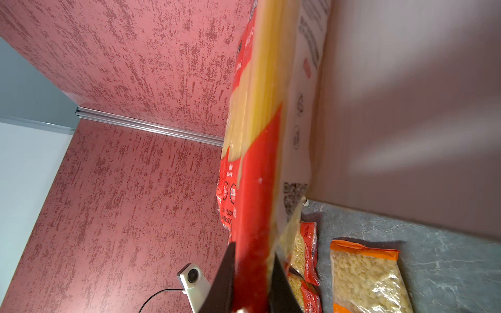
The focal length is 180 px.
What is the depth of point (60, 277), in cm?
61.3
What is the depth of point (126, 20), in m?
0.366
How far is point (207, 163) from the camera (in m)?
0.880
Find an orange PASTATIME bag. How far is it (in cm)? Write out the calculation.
Location: (369, 289)
Edges: (332, 276), (401, 276)
Size in the image = 401 − 332 = 69 px
True size ≈ 15.2 cm
Distance = focal length × true size / size in the image = 180 × 15.2 / 69 = 39.7 cm
